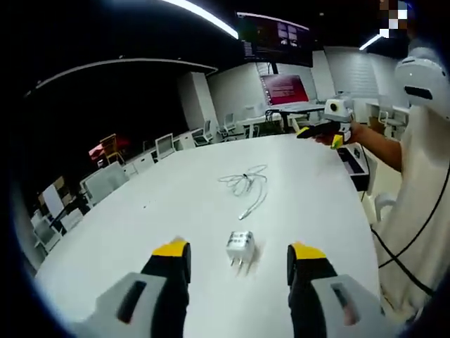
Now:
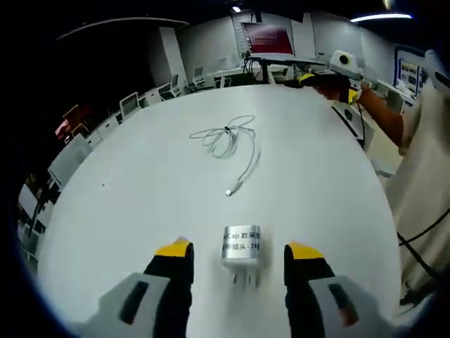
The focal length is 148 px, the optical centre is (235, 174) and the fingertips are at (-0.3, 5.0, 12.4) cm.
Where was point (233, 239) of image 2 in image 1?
[235, 237]
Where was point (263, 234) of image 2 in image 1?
[255, 241]
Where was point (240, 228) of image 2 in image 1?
[240, 232]
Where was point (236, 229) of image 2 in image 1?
[238, 232]
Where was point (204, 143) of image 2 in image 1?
[228, 185]
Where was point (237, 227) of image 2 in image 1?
[239, 232]
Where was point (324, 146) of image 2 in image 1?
[318, 185]
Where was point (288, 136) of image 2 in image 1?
[291, 179]
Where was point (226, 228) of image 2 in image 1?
[232, 232]
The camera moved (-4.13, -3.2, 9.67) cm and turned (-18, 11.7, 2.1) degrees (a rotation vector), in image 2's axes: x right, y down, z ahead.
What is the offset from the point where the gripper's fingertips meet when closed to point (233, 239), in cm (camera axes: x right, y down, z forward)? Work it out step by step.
In image 1: (235, 237)
Lens distortion: small
With the camera's turn undone = (235, 237) rotated by (18, -11.7, -2.1) degrees = (207, 188)
Shift in y = 188 - 239 = -51 px
Pixels from centre = 188 - 174 = 14 px
Depth = (focal length · move down - pixels from centre · move ahead) / shift = (148 · (-3.2) - 14 · 9.67) / (-51) = (-473.6 - 135.38) / (-51) = -608.98 / (-51) = 11.9 cm
Right of the camera ≈ -0.2 cm
Down from the camera ≈ 5.6 cm
From the fingertips = (right, down, depth) - fingertips = (-0.2, 5.6, 11.9) - (-0.3, 5.0, 12.4) = (0.1, 0.6, -0.5) cm
Between the fingers? yes
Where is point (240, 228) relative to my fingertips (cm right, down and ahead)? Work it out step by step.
In image 1: (240, 232)
Lens distortion: small
With the camera's turn undone = (240, 232) rotated by (18, -11.7, -2.1) degrees = (211, 183)
Shift in y = 183 - 228 = -45 px
Pixels from centre = 183 - 174 = 9 px
Depth = (focal length · move down - pixels from centre · move ahead) / shift = (148 · (-3.2) - 9 · 9.67) / (-45) = (-473.6 - 87.03) / (-45) = -560.63 / (-45) = 12.5 cm
Right of the camera ≈ 0.4 cm
Down from the camera ≈ 4.8 cm
From the fingertips = (right, down, depth) - fingertips = (0.4, 4.8, 12.5) - (-0.3, 5.0, 12.4) = (0.7, -0.2, 0.1) cm
Between the fingers? yes
